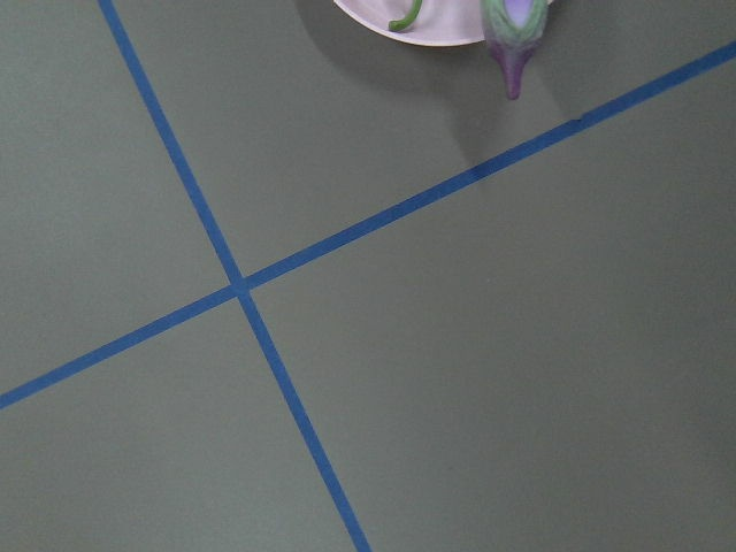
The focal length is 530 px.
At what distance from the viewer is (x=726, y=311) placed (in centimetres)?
36.1

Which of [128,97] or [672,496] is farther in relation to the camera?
[128,97]

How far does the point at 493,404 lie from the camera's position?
382mm

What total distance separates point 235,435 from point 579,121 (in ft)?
1.10

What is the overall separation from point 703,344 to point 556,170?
0.15 m

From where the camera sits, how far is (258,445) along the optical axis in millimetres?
403

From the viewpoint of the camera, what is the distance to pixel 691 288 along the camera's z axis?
36.3 centimetres

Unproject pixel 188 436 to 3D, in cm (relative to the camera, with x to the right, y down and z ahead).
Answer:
(-13.8, 12.1, 40.9)

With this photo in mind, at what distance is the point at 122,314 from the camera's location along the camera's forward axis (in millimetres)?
411

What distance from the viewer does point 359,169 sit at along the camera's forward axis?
0.39 meters

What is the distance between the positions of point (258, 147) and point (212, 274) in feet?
0.33

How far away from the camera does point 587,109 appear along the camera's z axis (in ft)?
1.20

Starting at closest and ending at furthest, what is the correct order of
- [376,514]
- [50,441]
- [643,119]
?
[643,119] → [376,514] → [50,441]

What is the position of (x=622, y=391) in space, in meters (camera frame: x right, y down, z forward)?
(0.177, 0.079, 0.371)

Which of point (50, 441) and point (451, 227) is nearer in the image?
point (451, 227)

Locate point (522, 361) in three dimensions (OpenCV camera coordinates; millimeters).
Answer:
(109, 59, 378)

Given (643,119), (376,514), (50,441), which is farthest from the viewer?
(50,441)

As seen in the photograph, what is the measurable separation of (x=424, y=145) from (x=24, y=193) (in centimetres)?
31.2

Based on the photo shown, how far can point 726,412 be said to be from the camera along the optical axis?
0.36m

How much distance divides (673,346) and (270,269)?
288 millimetres

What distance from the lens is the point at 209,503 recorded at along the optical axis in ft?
1.34

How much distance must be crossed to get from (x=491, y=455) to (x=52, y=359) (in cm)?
34.5
